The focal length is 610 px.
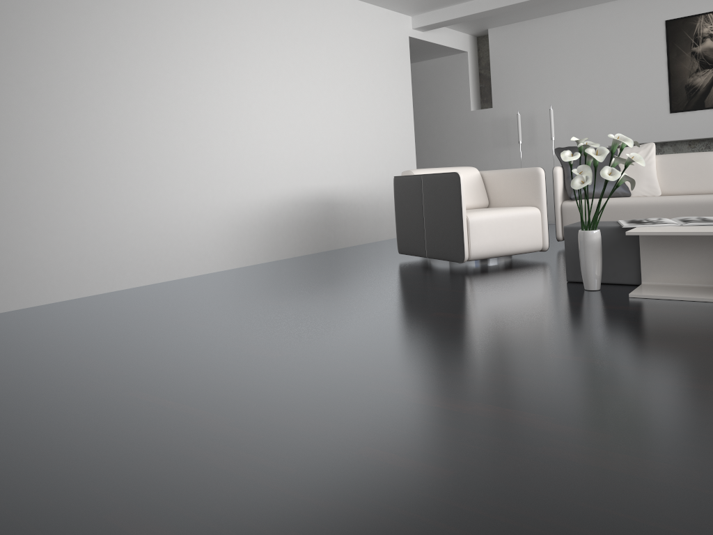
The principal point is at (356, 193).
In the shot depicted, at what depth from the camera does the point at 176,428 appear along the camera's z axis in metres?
1.65

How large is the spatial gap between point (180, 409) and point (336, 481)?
0.68 metres

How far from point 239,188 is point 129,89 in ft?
3.87

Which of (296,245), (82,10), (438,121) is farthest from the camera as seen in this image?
(438,121)

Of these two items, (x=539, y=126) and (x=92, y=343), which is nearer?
(x=92, y=343)

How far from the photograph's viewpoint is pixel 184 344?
101 inches

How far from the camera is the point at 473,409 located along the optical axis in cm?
166

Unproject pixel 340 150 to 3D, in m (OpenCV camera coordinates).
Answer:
(-0.16, -0.42, 6.00)

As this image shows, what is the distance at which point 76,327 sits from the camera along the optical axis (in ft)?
9.97

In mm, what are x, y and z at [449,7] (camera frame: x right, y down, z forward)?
(1025, -2057, 6761)

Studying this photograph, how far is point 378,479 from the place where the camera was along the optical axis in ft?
4.26

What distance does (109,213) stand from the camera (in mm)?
4108

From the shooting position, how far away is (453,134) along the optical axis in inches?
327

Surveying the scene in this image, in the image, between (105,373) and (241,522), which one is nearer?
(241,522)

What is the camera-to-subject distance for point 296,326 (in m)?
2.76

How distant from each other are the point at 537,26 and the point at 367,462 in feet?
23.1

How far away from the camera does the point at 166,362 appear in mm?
2299

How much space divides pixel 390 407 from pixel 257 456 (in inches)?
16.4

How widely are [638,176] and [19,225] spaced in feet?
14.9

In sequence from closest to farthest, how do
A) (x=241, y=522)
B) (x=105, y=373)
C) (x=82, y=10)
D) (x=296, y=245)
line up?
(x=241, y=522), (x=105, y=373), (x=82, y=10), (x=296, y=245)

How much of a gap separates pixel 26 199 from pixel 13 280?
0.48 meters

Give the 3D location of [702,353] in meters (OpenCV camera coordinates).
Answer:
(1.14, 0.52, 2.01)

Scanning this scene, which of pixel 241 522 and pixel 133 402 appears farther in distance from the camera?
pixel 133 402
